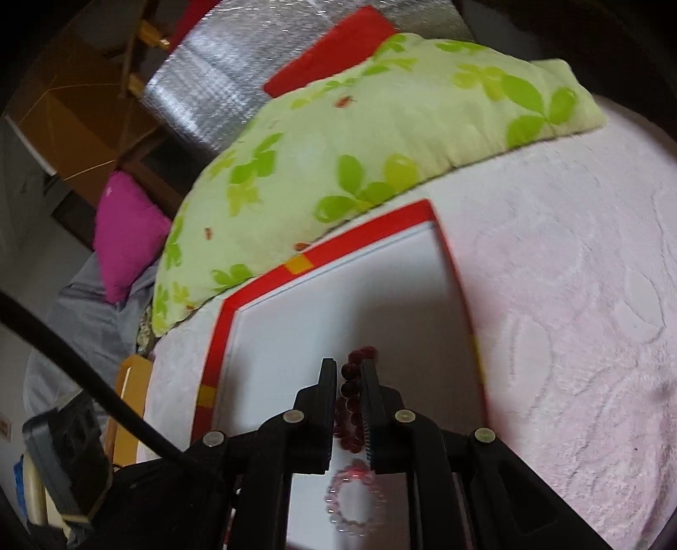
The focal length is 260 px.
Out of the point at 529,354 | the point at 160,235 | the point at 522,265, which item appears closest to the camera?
the point at 529,354

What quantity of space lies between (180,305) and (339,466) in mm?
422

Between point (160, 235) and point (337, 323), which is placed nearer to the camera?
point (337, 323)

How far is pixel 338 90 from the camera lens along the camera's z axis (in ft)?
0.850

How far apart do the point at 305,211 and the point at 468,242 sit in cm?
17.2

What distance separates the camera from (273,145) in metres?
0.281

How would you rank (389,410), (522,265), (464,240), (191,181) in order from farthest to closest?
(191,181), (464,240), (522,265), (389,410)

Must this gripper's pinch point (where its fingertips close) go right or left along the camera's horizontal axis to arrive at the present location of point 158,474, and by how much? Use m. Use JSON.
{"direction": "left", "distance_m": 0.051}

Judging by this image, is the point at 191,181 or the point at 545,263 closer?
the point at 545,263

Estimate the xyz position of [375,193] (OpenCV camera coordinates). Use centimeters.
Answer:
(3.3, -10.5, 24.7)

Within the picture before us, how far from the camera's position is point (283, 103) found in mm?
382

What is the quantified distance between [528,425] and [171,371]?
518 millimetres

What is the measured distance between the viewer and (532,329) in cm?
12.5

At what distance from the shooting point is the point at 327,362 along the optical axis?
118mm

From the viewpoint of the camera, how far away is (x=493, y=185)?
19.2 centimetres

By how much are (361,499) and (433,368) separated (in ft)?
0.307

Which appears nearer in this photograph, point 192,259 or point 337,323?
point 337,323

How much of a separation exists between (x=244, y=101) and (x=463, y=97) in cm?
76.9

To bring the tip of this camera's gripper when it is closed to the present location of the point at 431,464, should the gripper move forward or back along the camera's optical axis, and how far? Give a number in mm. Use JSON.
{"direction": "back", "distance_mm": 72}

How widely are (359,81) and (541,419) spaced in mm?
342

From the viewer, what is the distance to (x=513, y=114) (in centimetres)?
15.8

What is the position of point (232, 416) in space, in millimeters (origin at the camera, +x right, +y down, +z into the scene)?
(-113, 121, 228)

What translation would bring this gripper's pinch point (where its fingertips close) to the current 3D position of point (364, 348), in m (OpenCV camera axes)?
(0.014, -0.002, 0.048)

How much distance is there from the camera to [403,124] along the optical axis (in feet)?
0.653

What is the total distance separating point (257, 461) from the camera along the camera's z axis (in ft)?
0.191

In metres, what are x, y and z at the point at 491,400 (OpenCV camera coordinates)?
(0.083, 0.057, 0.120)

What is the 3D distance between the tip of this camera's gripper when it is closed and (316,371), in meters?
0.072
